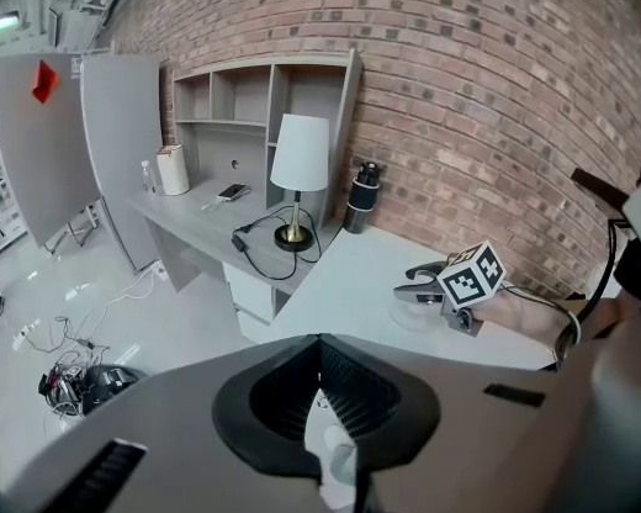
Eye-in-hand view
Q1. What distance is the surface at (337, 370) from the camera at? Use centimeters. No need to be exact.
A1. 9 centimeters

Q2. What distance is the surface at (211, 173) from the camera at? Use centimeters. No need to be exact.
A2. 95 centimeters

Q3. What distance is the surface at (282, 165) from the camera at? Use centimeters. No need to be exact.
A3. 42 centimeters

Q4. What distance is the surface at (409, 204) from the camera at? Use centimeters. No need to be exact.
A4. 65 centimeters

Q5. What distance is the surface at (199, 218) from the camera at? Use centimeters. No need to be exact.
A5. 64 centimeters

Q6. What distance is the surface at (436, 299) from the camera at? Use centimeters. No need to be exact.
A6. 30 centimeters

